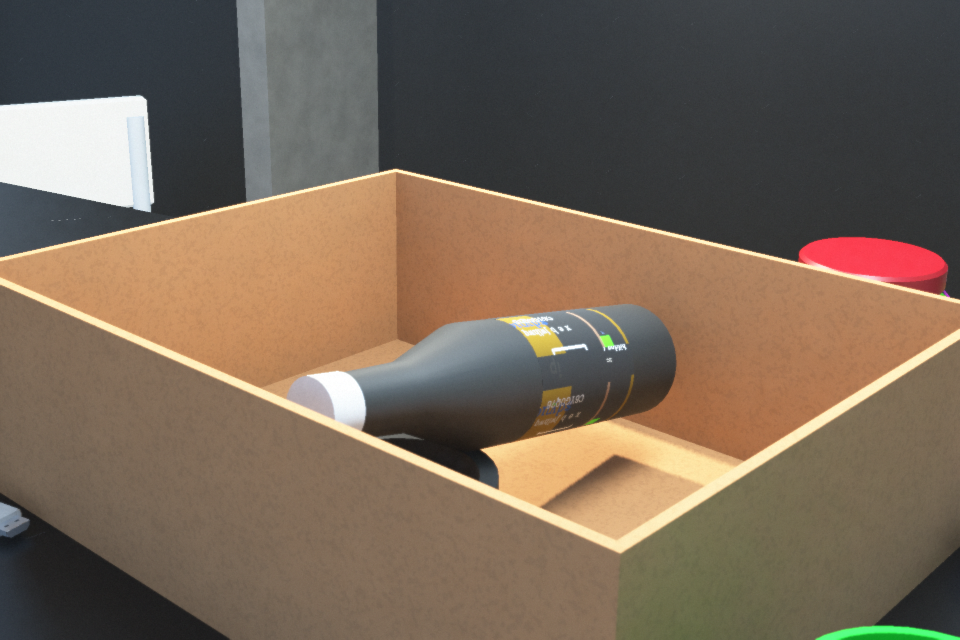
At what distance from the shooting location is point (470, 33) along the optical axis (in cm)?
352.3

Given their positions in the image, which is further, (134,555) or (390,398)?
(134,555)

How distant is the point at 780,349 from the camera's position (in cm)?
66.5

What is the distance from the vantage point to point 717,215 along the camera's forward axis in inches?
137.61

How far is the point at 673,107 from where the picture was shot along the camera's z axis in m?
3.433

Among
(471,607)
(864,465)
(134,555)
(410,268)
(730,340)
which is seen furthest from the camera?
(410,268)

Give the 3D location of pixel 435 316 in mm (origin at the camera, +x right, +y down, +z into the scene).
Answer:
(-29, -2, 837)

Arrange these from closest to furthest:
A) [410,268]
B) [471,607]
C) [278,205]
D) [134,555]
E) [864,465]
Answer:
[471,607] → [864,465] → [134,555] → [278,205] → [410,268]

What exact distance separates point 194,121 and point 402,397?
347.6 cm

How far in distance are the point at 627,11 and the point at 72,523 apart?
2.982m

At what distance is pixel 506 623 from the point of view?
1.365 feet

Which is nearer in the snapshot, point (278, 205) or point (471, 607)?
point (471, 607)

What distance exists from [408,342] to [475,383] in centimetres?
30.6

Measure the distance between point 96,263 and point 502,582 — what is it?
35.7cm

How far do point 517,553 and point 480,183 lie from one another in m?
3.287

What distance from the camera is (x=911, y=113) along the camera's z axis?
10.721 ft

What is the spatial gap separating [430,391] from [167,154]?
3.536 m

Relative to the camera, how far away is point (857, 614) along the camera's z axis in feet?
1.757

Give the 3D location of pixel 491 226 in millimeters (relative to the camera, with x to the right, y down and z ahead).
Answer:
(7, -58, 783)

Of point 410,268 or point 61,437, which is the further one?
point 410,268

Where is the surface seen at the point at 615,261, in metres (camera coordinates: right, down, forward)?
(0.077, -0.033, 0.724)

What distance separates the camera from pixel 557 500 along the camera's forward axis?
652mm

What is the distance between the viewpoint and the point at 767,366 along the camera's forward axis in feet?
2.207
